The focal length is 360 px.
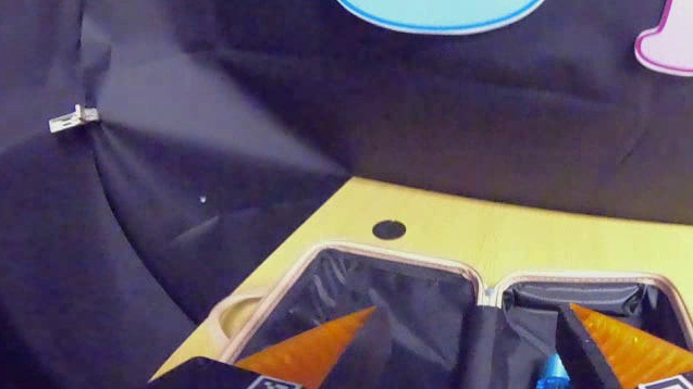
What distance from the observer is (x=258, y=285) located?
513mm

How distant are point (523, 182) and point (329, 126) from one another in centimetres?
33.6

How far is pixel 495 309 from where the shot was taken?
33.1 cm

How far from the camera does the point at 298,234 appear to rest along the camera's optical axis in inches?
24.39

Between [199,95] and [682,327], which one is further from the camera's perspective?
[199,95]

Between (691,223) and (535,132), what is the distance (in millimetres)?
385

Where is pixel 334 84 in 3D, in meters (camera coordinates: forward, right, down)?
(0.494, -0.025, -0.181)

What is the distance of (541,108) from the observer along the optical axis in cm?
37.8

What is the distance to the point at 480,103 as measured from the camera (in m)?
0.415

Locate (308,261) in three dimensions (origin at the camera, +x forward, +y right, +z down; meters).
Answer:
(0.446, -0.053, 0.097)

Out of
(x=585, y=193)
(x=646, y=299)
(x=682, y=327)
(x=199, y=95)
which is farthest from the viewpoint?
(x=199, y=95)

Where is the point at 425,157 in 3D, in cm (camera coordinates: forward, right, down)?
(54.1, 12.6, -6.8)

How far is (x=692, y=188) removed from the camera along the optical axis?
0.344m

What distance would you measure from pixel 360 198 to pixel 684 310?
0.574m

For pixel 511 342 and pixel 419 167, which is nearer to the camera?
pixel 511 342

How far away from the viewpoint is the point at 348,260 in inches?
18.09

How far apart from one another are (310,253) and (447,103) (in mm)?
292

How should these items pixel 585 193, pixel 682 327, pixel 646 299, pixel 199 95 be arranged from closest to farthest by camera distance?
pixel 682 327
pixel 646 299
pixel 585 193
pixel 199 95

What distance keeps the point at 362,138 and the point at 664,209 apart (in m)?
0.537

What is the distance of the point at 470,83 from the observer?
39.6 centimetres

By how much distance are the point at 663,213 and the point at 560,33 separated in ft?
1.345

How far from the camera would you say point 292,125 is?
61.3cm

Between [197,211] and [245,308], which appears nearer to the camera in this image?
[245,308]
